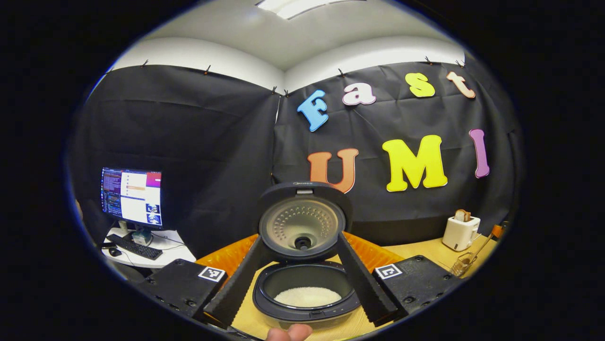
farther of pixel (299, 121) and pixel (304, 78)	pixel (304, 78)
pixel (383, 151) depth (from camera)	67.4cm
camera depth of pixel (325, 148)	88.4cm
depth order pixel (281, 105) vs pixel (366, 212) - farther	pixel (281, 105)
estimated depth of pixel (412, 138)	57.5cm
